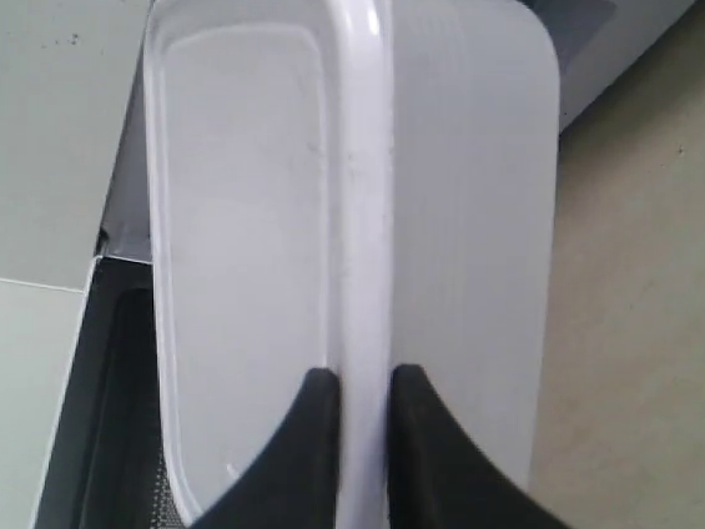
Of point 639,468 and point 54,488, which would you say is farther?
point 54,488

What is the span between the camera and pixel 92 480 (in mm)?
360

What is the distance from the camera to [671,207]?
0.315 m

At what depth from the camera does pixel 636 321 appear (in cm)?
32.1

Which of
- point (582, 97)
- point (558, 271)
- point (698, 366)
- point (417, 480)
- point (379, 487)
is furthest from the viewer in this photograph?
point (558, 271)

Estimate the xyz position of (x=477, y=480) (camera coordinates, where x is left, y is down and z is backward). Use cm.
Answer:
(-1.6, 2.7, -7.9)

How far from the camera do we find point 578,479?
1.111ft

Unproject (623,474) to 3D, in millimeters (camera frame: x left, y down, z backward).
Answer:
(-136, 105, -312)

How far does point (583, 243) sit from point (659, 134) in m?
0.074

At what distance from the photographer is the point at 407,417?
0.096 m

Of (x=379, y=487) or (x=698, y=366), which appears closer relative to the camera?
(x=379, y=487)

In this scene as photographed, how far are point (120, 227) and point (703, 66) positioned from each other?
364 millimetres

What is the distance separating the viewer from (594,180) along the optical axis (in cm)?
37.1

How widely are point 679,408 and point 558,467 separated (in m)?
0.088

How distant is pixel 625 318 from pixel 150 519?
29.4cm

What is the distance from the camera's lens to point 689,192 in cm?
30.8

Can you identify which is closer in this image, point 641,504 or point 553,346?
point 641,504

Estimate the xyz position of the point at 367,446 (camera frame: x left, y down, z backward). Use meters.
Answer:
(-0.003, 0.031, -0.105)

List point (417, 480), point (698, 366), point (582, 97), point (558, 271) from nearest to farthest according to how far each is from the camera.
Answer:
1. point (417, 480)
2. point (698, 366)
3. point (582, 97)
4. point (558, 271)

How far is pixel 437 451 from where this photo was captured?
3.39 inches

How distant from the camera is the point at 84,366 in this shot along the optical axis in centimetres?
39.1

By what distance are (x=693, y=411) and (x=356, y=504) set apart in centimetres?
23.7

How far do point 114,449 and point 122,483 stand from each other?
20 millimetres
